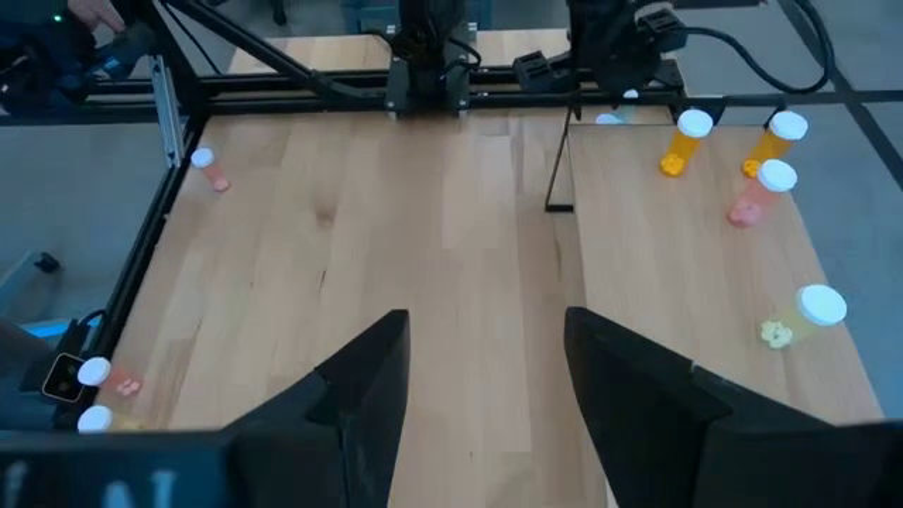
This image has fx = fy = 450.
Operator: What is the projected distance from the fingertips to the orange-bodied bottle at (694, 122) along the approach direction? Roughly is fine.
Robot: Around 29 cm
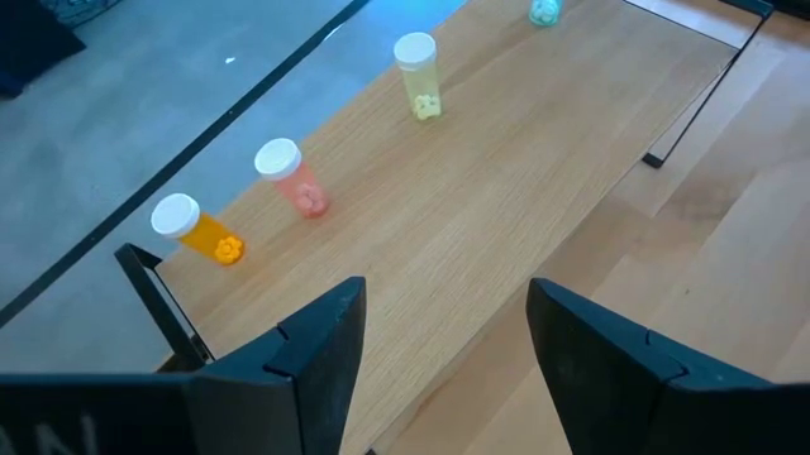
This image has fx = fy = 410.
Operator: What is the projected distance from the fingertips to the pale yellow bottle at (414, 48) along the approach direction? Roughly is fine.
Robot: Around 19 cm
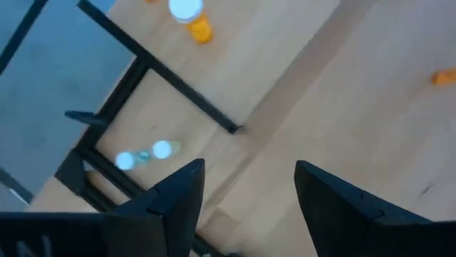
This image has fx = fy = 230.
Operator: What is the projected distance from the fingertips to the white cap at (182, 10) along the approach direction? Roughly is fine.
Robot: Around 10 cm
